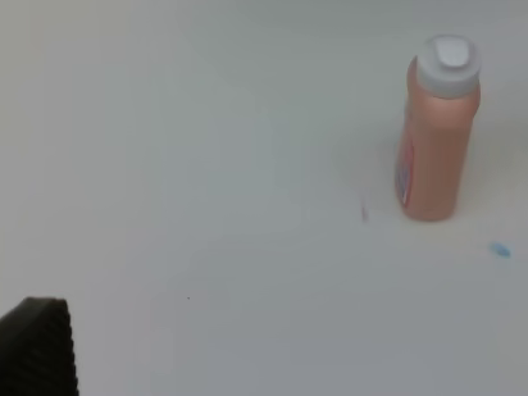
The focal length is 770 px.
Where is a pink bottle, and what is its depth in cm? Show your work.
Location: (445, 71)
Opposite edges: (405, 124), (469, 131)
Span in pixels = √((469 − 405)² + (131 − 124)²) = 64 px
Real span ≈ 3.0 cm
Distance from the camera = focal length × real span ÷ span in pixels = 770 × 3.0 ÷ 64 = 36.1 cm
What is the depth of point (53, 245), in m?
0.422
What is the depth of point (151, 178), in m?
0.449
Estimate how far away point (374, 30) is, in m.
0.522
